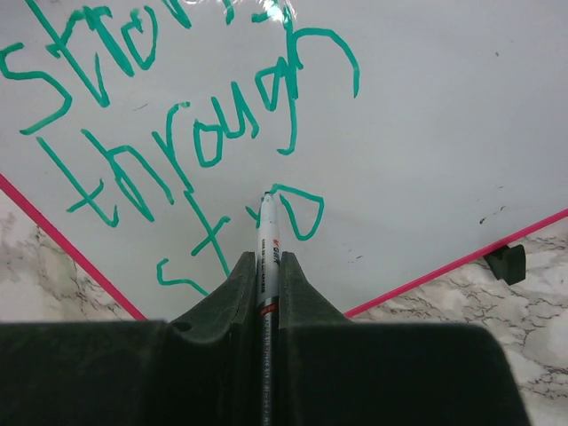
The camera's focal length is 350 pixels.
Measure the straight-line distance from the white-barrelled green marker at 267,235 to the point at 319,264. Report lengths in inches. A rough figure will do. 4
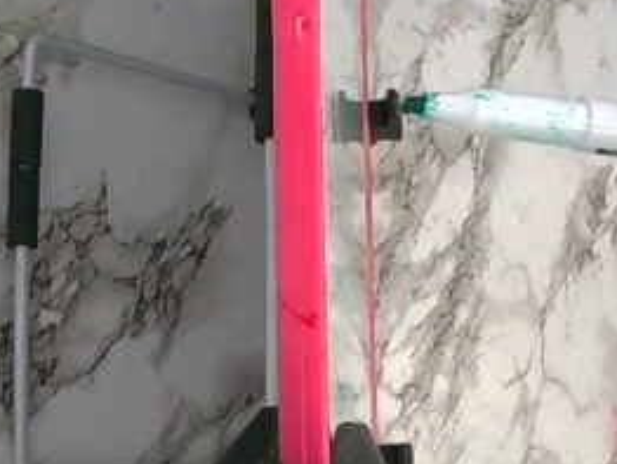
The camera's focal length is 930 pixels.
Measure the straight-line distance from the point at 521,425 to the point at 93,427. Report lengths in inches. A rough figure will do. 10
